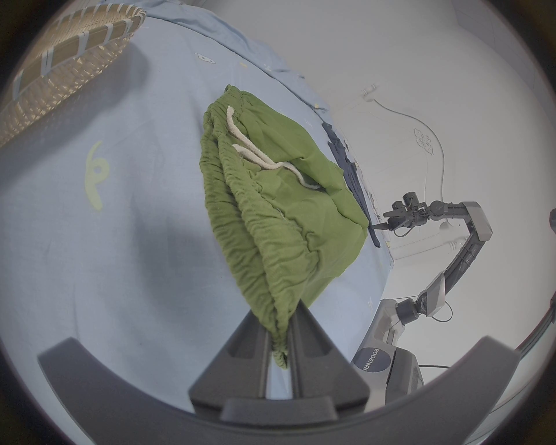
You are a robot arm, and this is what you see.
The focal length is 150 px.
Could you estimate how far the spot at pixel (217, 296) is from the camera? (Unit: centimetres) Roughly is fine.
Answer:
Roughly 10 centimetres.
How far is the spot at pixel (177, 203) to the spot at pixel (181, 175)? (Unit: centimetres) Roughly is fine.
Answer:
Roughly 3 centimetres in a straight line.
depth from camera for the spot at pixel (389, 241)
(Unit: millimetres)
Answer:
Approximately 851 millimetres.
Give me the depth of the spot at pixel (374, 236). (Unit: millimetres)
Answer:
Depth: 573 millimetres.
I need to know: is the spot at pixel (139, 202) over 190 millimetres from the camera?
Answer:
no
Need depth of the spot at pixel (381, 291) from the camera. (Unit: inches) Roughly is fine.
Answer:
Approximately 18 inches.
